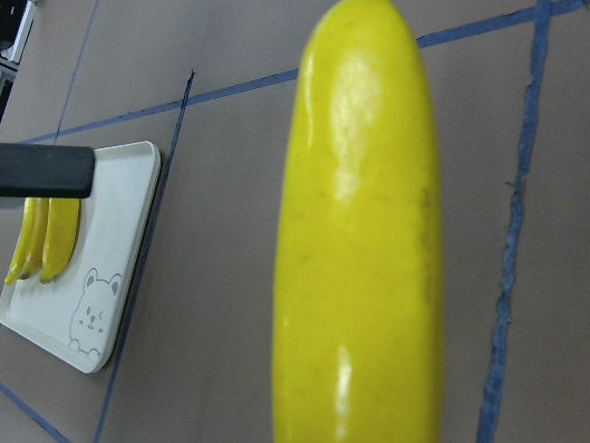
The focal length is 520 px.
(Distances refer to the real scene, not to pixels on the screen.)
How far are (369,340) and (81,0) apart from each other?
3.534 ft

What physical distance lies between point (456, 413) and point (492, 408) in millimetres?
21

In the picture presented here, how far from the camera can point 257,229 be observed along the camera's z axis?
0.44 meters

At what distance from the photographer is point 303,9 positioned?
480 millimetres

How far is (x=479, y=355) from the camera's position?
0.921ft

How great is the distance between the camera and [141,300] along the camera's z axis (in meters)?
0.55

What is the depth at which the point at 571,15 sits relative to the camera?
0.29 m

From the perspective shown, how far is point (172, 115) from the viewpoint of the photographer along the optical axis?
1.992 ft

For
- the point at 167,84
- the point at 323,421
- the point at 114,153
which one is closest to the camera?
the point at 323,421

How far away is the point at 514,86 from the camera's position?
30.7 centimetres

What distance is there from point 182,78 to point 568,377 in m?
0.52

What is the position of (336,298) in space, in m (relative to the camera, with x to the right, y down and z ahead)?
(0.009, 0.017, 0.112)

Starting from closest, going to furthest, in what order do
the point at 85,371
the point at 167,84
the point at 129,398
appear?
the point at 129,398, the point at 85,371, the point at 167,84

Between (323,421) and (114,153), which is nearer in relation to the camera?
(323,421)

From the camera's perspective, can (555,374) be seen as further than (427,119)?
Yes

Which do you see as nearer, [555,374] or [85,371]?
[555,374]

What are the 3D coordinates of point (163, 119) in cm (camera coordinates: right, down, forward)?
(-15.7, -12.1, 62.1)

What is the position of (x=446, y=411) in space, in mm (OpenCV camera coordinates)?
(84, 106, 285)

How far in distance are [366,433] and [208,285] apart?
38.0 centimetres

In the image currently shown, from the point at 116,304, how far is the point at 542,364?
0.45 metres

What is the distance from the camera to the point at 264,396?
0.39 meters

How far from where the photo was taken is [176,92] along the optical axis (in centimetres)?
61.7

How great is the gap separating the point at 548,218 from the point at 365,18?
0.19m
